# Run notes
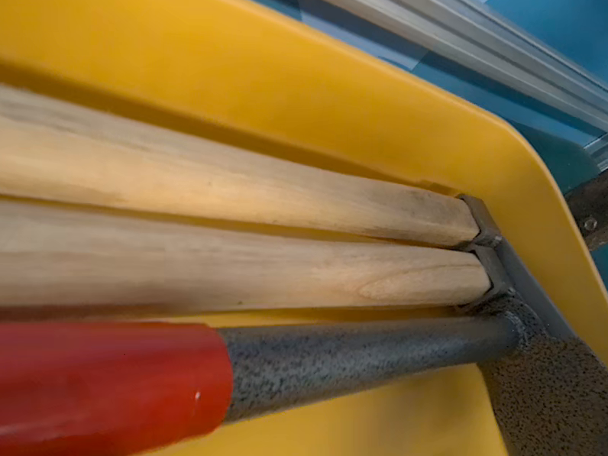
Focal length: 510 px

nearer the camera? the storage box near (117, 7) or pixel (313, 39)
storage box near (117, 7)
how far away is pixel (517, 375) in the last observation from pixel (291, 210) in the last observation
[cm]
14.3
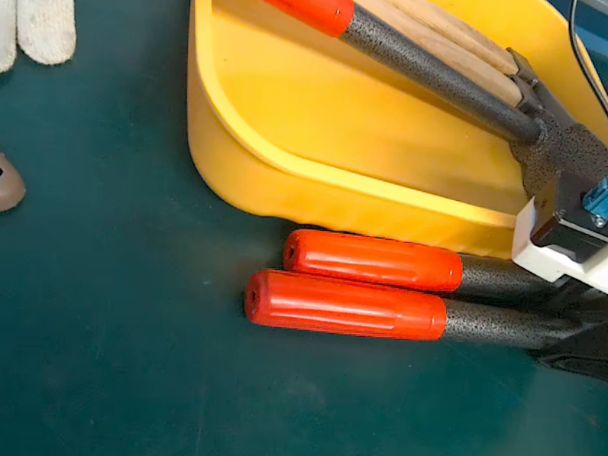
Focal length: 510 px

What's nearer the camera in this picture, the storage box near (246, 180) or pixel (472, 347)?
storage box near (246, 180)
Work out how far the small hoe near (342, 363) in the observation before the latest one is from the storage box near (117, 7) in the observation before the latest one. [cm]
12.7
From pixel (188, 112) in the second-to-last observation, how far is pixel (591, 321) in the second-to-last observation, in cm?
24.0
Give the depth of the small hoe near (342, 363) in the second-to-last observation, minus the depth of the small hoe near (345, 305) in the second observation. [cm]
-9.8
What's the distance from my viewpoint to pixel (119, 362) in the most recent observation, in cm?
22.7
